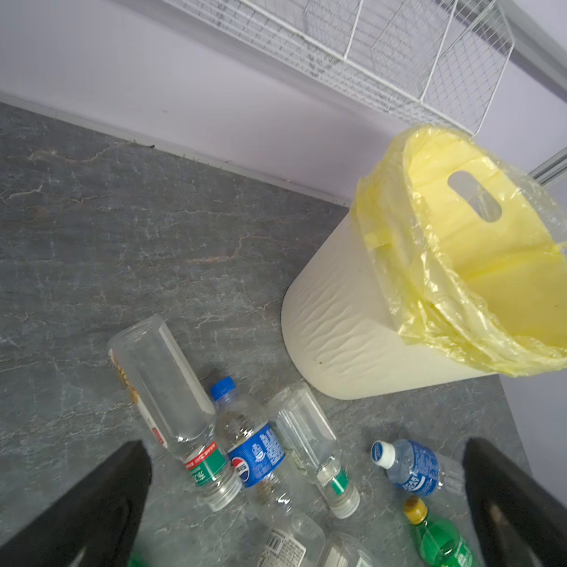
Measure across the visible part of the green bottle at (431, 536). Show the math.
Physical size ≈ 6.0 cm
Opposite edges: (415, 545), (454, 525)
Apparent size = √((454 - 415)² + (545 - 525)²) = 44 px
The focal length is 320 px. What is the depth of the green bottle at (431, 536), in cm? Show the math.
Depth = focal length × physical size / apparent size = 320 × 6.0 / 44 = 43.6 cm
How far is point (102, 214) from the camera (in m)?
0.448
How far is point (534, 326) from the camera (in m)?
0.372
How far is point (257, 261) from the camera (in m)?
0.541
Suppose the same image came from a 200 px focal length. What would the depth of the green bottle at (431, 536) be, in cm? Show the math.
Depth = focal length × physical size / apparent size = 200 × 6.0 / 44 = 27.3 cm
